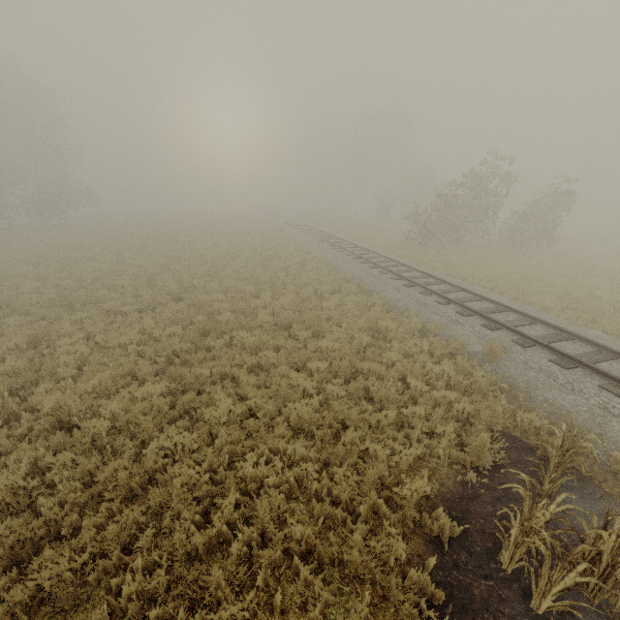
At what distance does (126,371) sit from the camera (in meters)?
8.50

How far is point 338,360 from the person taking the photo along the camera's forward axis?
8.66 meters

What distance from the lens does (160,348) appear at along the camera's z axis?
9.63 meters

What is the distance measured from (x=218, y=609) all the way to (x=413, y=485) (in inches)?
124

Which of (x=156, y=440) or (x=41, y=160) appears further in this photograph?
(x=41, y=160)

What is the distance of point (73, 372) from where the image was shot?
338 inches

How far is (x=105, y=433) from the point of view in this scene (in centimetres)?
621

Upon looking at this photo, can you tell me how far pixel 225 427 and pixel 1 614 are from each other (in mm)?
3647

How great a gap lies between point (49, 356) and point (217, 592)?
9.08 meters

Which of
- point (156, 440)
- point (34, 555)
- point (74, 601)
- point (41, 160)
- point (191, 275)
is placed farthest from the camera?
point (41, 160)

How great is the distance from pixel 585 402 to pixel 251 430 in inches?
303

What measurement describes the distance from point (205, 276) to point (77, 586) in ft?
45.3

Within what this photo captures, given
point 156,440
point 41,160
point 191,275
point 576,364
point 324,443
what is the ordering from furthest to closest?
point 41,160 → point 191,275 → point 576,364 → point 324,443 → point 156,440

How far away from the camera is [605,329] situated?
11188mm

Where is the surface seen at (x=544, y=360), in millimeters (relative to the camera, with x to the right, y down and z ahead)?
(6507, 1409, 8586)

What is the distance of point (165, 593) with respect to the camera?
4215 mm

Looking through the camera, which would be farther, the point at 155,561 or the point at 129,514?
the point at 129,514

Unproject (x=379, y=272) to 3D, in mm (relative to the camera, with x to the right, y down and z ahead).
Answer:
(3826, -2060, 17125)

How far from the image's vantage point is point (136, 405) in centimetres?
716

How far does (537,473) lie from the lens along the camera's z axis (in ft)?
19.8

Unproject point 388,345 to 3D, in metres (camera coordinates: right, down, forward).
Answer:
(2.55, 1.14, 10.00)
